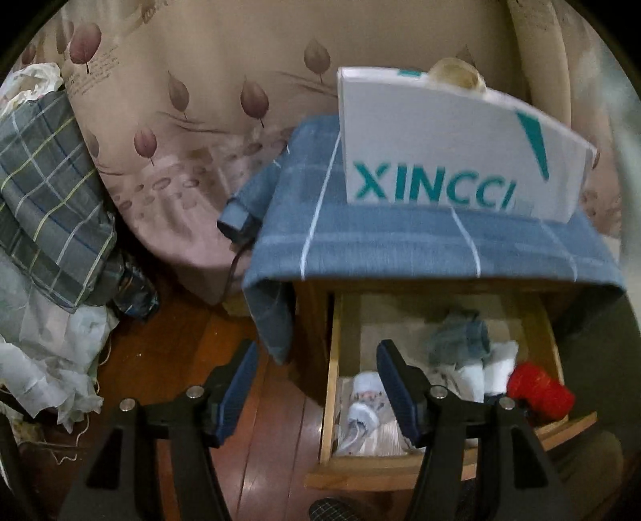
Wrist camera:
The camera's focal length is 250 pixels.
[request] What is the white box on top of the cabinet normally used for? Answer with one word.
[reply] Storage
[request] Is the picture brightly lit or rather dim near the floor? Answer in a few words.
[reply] Rather dim near the floor
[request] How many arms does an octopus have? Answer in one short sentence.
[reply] An octopus has eight arms.
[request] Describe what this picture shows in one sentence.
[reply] Two dark grippers reach toward a small wooden cabinet with an open drawer of rolled-up cloth items, with a blue cloth and a white box on top and a floral curtain behind.
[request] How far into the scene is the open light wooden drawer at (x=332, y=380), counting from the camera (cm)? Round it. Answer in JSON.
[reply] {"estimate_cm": 27}
